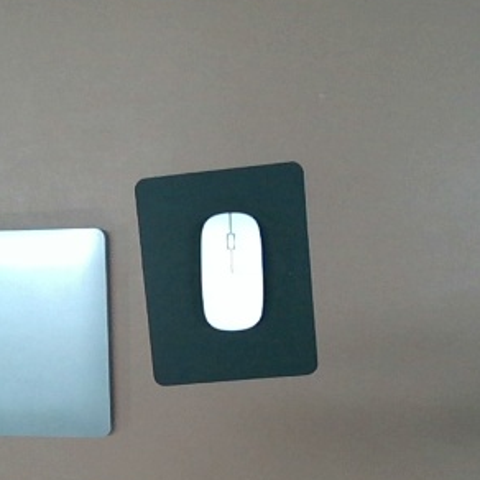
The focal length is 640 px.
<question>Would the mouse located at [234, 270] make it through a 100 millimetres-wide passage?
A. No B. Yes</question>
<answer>B. Yes</answer>
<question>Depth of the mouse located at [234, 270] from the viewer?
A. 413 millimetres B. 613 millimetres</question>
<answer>B. 613 millimetres</answer>
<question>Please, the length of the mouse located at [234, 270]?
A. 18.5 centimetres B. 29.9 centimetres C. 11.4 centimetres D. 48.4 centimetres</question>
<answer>C. 11.4 centimetres</answer>
